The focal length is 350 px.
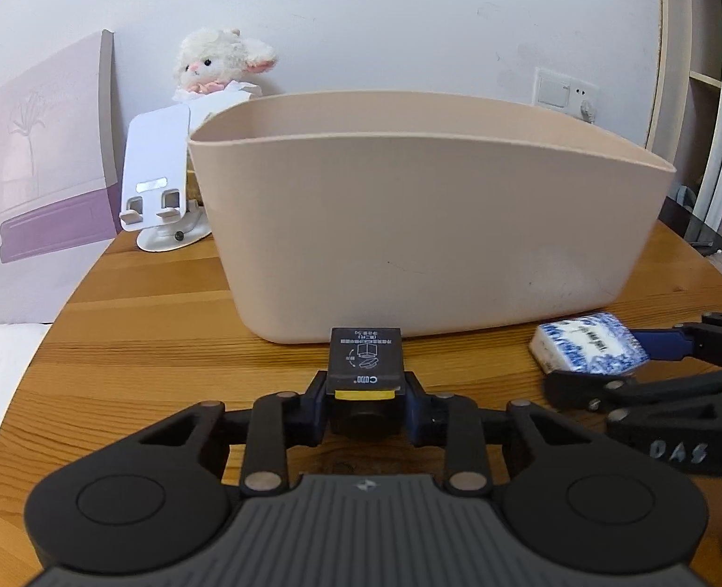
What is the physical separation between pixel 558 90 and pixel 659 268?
1.561 ft

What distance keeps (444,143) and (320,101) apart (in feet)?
0.675

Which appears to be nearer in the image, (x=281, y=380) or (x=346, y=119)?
(x=281, y=380)

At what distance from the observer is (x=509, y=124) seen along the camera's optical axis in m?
0.300

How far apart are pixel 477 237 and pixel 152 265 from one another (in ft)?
0.882

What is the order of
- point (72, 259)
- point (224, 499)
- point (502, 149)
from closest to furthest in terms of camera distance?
1. point (224, 499)
2. point (502, 149)
3. point (72, 259)

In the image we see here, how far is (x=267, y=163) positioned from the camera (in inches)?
4.63

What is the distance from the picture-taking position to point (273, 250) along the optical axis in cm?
14.5

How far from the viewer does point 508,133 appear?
0.306 m

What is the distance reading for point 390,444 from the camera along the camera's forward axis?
0.492 feet

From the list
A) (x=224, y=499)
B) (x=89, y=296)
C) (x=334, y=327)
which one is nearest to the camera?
(x=224, y=499)

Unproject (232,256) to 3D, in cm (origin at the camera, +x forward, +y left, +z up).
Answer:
(15.3, 5.9, 1.7)

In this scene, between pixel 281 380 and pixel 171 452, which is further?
pixel 281 380

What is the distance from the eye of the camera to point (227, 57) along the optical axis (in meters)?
0.383

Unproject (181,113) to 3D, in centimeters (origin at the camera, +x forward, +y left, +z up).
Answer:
(26.1, 16.6, 16.6)

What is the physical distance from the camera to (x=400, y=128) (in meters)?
0.297

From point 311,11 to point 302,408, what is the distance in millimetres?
599

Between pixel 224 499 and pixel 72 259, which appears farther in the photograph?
pixel 72 259

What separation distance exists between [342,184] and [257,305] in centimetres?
7.8

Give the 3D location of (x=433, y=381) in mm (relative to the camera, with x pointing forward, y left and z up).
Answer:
(179, -38, -46)

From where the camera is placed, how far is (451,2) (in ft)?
1.433

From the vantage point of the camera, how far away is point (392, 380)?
0.134 meters

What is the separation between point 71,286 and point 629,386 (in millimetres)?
809
